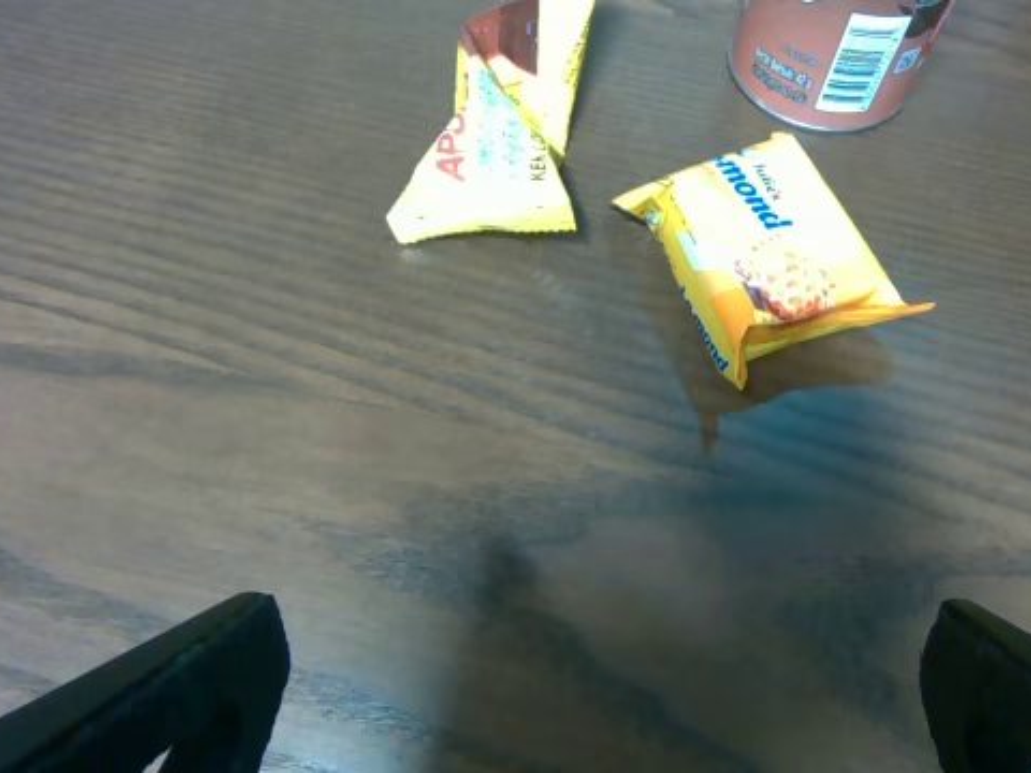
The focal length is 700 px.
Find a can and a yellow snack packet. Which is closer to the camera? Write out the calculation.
Can: at (825, 54), depth ≈ 21.6 cm
Yellow snack packet: at (782, 282), depth ≈ 18.6 cm
Depths: 18.6 < 21.6
Closer: yellow snack packet
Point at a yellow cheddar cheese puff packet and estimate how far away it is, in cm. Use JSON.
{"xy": [525, 35], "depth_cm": 22.2}
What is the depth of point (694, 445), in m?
0.191
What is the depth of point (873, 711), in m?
0.165
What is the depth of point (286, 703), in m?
0.160
